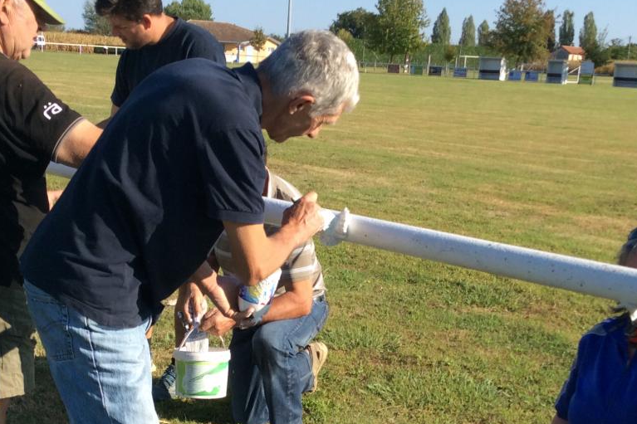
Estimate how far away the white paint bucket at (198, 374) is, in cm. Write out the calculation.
Edges: (175, 372), (228, 372)
Actual span ≈ 24.9 cm
Apparent span = 228 - 175 = 53 px
Focal length ≈ 840 px
Distance from the camera = focal length × actual span / apparent span = 840 × 24.9 / 53 = 394.6 cm
